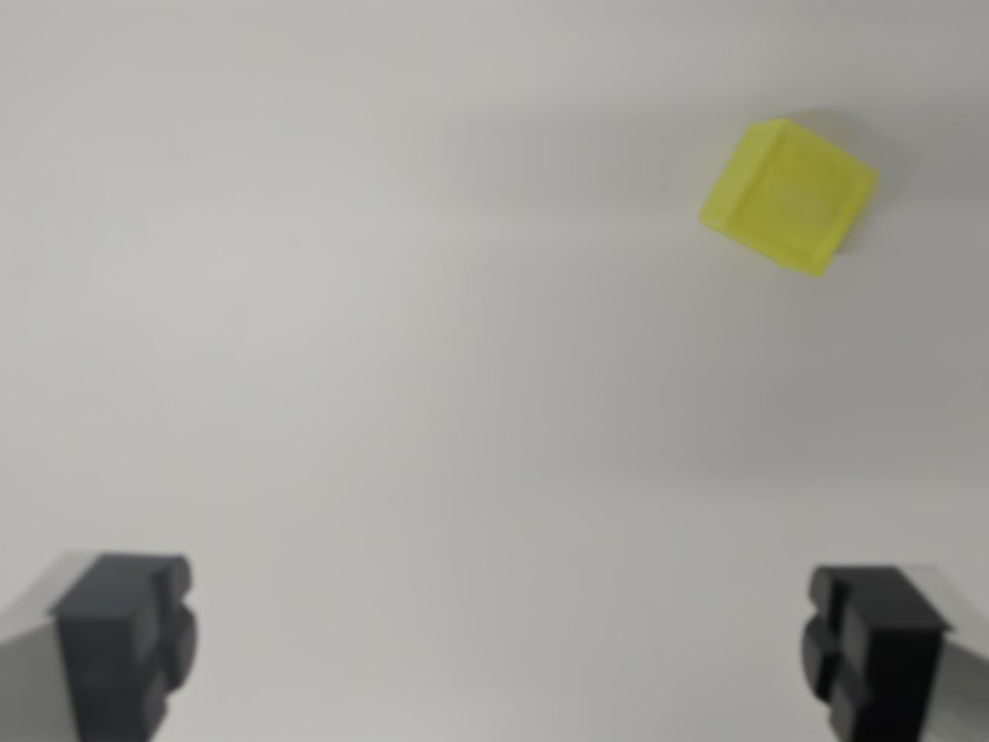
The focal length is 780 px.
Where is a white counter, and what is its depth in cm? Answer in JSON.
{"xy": [388, 340], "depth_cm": 43.4}
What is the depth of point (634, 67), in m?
0.398
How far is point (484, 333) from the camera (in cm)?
43.3
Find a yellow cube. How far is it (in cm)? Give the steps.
Position in the image: (787, 195)
Edge pixels: (729, 161), (849, 230)
Size in pixels = sqrt((849 - 729)**2 + (230 - 161)**2) = 138 px
Real size ~ 6.4 cm
Depth = focal length * real size / size in pixels = 780 * 6.4 / 138 = 36.2 cm
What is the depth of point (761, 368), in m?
0.438
